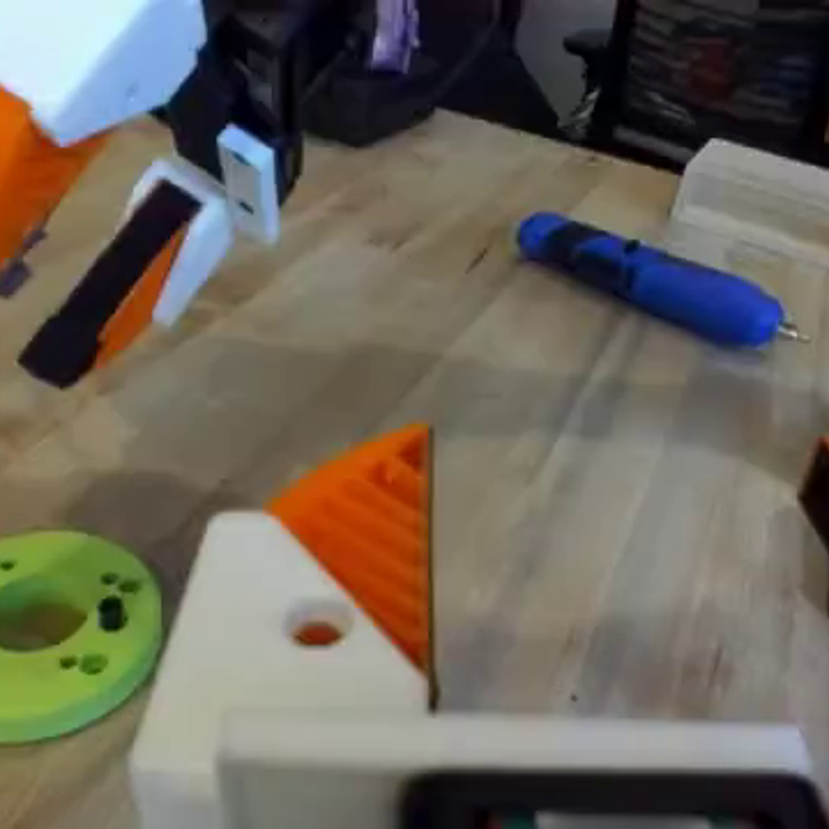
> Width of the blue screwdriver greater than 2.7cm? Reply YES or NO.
YES
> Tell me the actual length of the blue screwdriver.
22.3cm
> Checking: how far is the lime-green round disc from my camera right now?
31.8cm
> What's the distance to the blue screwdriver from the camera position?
59.1cm
